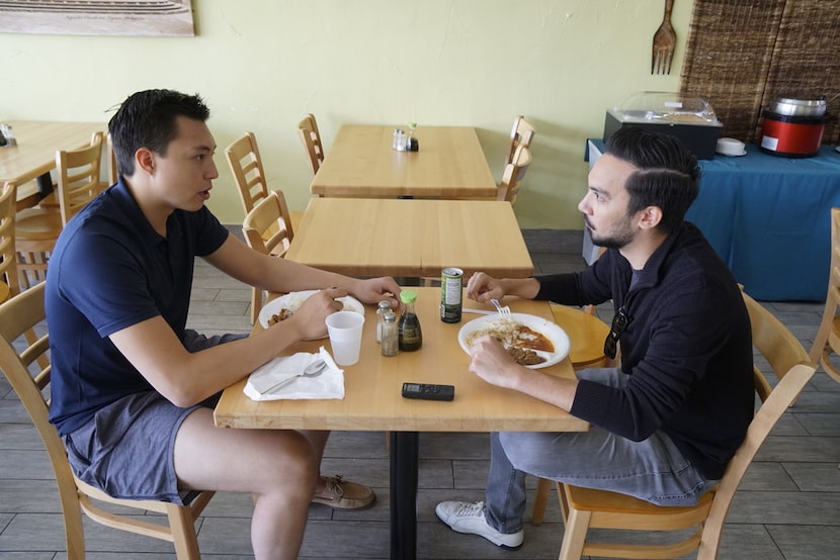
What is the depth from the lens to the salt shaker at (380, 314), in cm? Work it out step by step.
Edges: (386, 300), (377, 341)
Actual size across the view ≈ 9.3 cm
Apparent size = √((386 - 377)² + (341 - 300)²) = 42 px
Focal length ≈ 620 px
Depth = focal length · actual size / apparent size = 620 · 9.3 / 42 = 137.3 cm
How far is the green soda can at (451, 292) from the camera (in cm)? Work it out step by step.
Edges: (452, 267), (451, 323)
Actual size across the view ≈ 13.3 cm
Apparent size = √((452 - 451)² + (323 - 267)²) = 56 px
Depth = focal length · actual size / apparent size = 620 · 13.3 / 56 = 147.2 cm
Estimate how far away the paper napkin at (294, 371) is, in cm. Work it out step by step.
Edges: (245, 384), (344, 381)
Actual size across the view ≈ 19.4 cm
Apparent size = √((344 - 245)² + (384 - 381)²) = 99 px
Depth = focal length · actual size / apparent size = 620 · 19.4 / 99 = 121.5 cm
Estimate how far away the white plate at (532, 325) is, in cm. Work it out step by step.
Edges: (461, 327), (570, 352)
Actual size across the view ≈ 25.8 cm
Apparent size = √((570 - 461)² + (352 - 327)²) = 112 px
Depth = focal length · actual size / apparent size = 620 · 25.8 / 112 = 142.8 cm
